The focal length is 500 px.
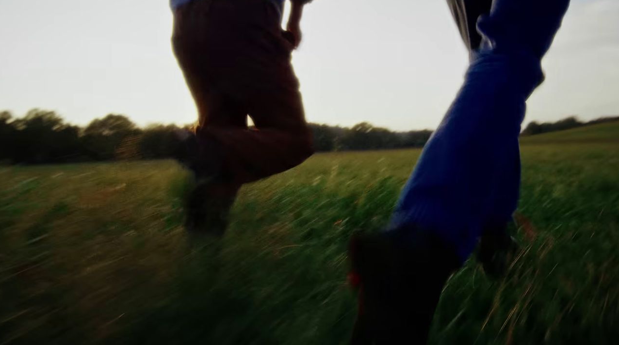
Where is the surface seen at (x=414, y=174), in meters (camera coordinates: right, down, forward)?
(0.23, 0.00, 1.09)

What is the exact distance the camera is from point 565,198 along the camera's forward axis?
3508 millimetres

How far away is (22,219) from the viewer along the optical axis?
140 centimetres

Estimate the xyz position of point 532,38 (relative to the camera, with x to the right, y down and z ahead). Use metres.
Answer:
(0.55, -0.34, 1.21)

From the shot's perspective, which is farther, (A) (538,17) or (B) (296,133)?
(B) (296,133)

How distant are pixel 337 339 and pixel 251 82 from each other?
3.60 ft

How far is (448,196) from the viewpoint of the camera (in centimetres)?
103

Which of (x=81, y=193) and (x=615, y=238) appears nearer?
(x=81, y=193)

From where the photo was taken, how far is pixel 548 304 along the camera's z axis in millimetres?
1376

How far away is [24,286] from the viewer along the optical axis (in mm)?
1045

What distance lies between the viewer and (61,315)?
923mm

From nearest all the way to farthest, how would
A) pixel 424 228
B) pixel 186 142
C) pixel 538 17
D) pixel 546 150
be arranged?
pixel 424 228 < pixel 538 17 < pixel 186 142 < pixel 546 150

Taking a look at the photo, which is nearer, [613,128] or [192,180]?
[192,180]

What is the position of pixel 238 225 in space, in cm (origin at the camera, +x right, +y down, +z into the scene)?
(-23, 17, 165)

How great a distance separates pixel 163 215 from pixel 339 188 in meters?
1.80

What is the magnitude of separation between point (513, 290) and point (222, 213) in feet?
3.20

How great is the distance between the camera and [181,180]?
1.73 m

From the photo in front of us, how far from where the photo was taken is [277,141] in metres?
1.85

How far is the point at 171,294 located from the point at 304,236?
51.8 inches

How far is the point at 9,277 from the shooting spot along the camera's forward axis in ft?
3.44

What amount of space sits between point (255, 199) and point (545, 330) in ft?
4.38

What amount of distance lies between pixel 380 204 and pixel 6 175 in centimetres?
187

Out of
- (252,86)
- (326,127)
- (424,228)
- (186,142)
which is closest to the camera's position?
(424,228)
